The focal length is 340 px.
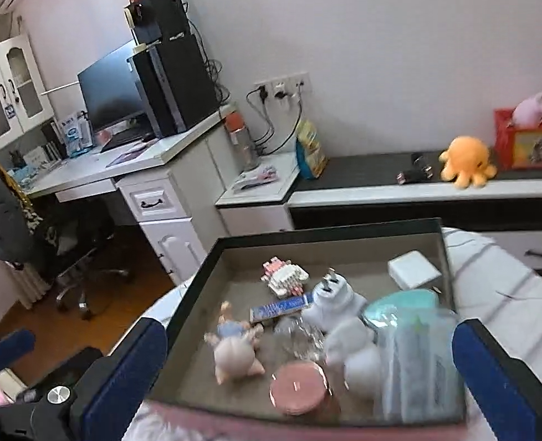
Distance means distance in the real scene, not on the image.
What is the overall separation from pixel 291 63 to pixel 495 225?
0.999 meters

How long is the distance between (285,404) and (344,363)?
64 mm

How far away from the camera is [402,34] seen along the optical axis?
1072 mm

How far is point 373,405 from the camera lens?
0.249 meters

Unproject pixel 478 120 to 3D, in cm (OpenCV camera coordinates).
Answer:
(80.8, -40.2, 112.8)

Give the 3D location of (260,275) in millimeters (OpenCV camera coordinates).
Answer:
(-14, 71, 442)

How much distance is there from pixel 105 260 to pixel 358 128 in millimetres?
1770

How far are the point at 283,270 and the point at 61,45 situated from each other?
2224mm

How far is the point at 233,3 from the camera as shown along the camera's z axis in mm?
1229

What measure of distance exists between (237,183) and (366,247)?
107.9 centimetres

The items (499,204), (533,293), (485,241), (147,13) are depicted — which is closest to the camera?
(533,293)

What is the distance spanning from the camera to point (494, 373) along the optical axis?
0.236 feet

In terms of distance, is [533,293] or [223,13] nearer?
[533,293]

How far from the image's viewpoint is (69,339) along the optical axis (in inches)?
62.82

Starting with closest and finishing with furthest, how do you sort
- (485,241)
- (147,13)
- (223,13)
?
(485,241)
(147,13)
(223,13)

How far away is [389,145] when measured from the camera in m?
1.342

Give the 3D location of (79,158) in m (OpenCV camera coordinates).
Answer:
(-1.221, -0.390, 1.901)

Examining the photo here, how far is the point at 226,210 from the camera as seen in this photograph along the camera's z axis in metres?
1.358

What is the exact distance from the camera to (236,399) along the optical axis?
0.972 feet

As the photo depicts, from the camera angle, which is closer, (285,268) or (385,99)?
(285,268)

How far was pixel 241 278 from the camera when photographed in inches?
17.82

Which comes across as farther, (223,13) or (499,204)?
(223,13)

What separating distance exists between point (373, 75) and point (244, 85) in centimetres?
56.7
